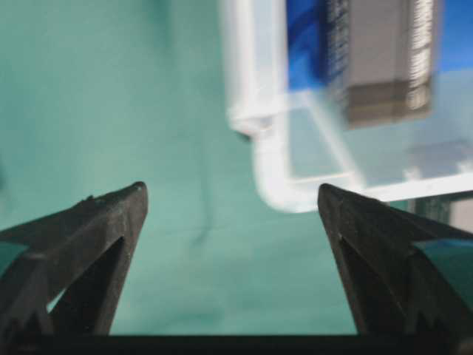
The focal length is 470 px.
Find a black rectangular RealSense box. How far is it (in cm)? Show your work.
Position in the image: (383, 41)
Edge pixels: (328, 63), (433, 63)
Apparent size = 433 − 328 = 105 px
Real size ≈ 6.3 cm
Distance = focal length × real size / apparent size = 470 × 6.3 / 105 = 28.2 cm
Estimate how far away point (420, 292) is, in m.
0.09
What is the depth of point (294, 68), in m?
0.35
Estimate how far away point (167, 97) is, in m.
0.39
